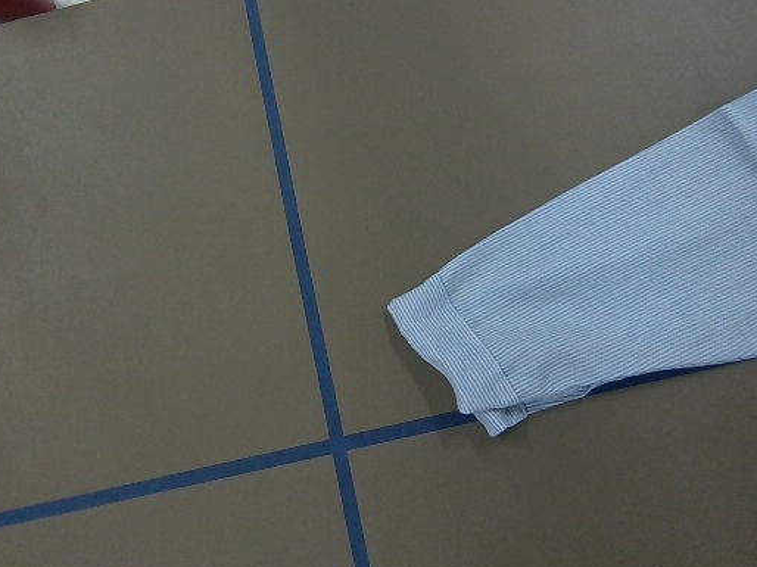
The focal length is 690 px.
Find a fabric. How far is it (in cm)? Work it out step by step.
Location: (682, 258)
Edges: (604, 174), (699, 365)
Apparent span = sqrt((699 - 604)^2 + (365 - 174)^2) = 213 px
Real span ≈ 14.6 cm
Distance = focal length * real span / apparent span = 690 * 14.6 / 213 = 47.3 cm
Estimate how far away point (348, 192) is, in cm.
51.9
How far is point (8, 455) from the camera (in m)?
0.493
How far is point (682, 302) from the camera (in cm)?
47.3
